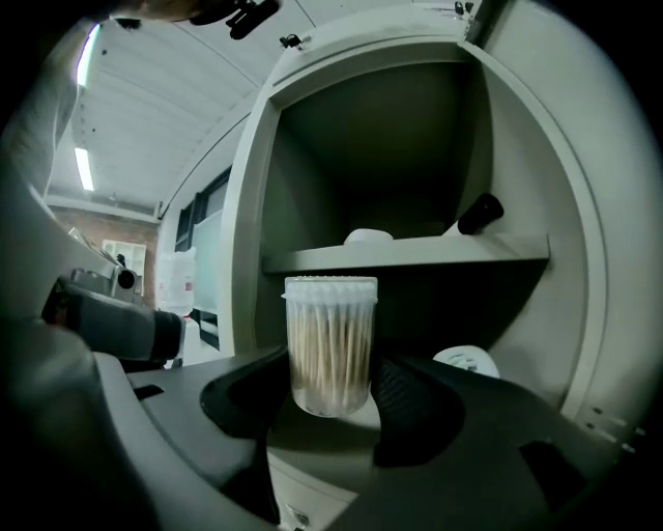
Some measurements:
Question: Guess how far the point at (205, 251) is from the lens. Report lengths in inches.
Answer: 69.5in

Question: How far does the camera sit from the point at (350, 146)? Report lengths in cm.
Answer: 26.9cm

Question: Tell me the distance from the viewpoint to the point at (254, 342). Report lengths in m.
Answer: 0.132m

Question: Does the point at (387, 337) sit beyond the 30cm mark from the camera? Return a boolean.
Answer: true

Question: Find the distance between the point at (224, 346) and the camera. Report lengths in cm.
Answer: 12.1cm

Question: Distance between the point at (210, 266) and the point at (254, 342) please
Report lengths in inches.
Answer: 83.3in

